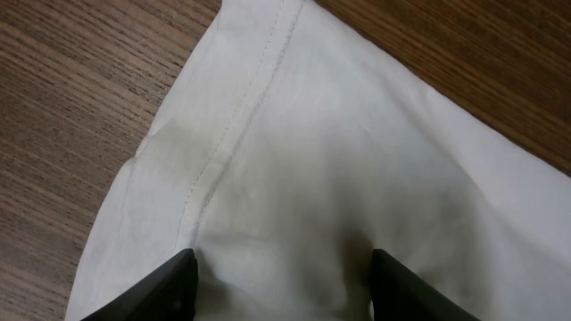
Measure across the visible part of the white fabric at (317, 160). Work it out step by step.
Physical size ≈ 15.4 cm
Edge pixels: (129, 160), (541, 160)
Size in the image = 541 - 129 = 412 px
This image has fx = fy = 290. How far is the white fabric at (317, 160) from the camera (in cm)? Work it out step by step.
Depth = focal length × physical size / size in the image = 290 × 15.4 / 412 = 10.8 cm
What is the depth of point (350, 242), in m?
0.10
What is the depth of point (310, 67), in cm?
10.3
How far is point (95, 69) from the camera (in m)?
0.10
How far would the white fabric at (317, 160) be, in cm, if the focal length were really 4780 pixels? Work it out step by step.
Depth = focal length × physical size / size in the image = 4780 × 15.4 / 412 = 178.7 cm
